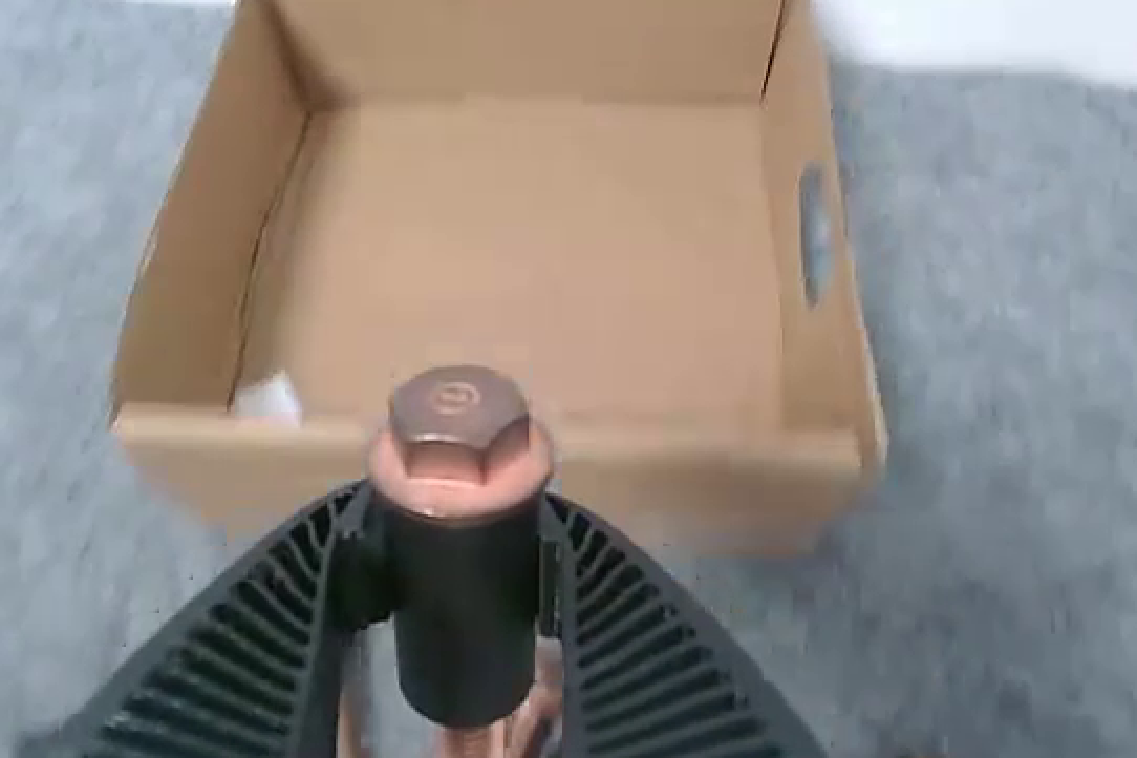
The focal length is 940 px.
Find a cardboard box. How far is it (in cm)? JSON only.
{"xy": [525, 164], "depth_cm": 36.1}
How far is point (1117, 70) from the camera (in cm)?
37.1
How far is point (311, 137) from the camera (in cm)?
37.2
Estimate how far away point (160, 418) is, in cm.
24.0
